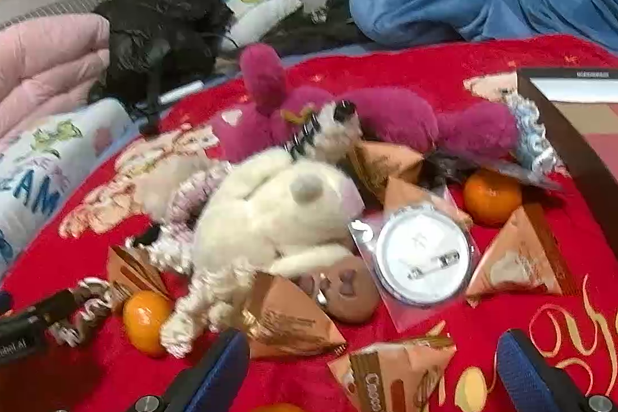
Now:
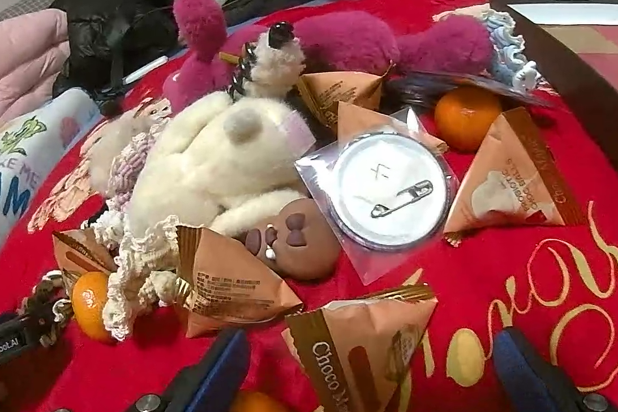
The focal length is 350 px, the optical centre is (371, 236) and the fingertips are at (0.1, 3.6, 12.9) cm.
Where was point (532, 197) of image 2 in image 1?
[538, 272]
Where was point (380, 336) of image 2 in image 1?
[414, 372]
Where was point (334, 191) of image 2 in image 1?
[380, 253]
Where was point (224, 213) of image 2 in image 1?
[281, 258]
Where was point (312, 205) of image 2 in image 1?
[361, 263]
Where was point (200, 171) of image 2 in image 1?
[264, 220]
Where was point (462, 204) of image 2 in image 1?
[482, 274]
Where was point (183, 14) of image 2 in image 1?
[250, 67]
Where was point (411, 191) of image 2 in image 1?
[442, 259]
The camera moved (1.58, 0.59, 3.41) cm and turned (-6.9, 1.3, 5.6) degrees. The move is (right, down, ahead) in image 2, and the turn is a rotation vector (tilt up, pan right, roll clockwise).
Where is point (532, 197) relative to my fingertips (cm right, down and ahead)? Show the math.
In image 1: (538, 272)
Lens distortion: too large to triangulate
Depth by eye ≈ 12.6 cm
Right of the camera ≈ 6.3 cm
Down from the camera ≈ -1.5 cm
From the fingertips = (right, down, depth) - fingertips = (6.3, -1.5, 12.6) - (0.1, 3.6, 12.9) = (6.2, -5.1, -0.3) cm
Is that point where the fingertips would close? no
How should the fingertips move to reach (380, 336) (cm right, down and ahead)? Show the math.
In image 1: (414, 372)
Lens distortion: too large to triangulate
Depth by eye ≈ 9.8 cm
Right of the camera = (x - centre x) × depth / focal length = (380 - 371) × 9.8 / 350 = 0.3 cm
Down from the camera = (y - centre y) × depth / focal length = (336 - 236) × 9.8 / 350 = 2.8 cm
From the fingertips = (right, down, depth) - fingertips = (0.3, 2.8, 9.8) - (0.1, 3.6, 12.9) = (0.2, -0.8, -3.1) cm
Is that point where the fingertips would close? maybe
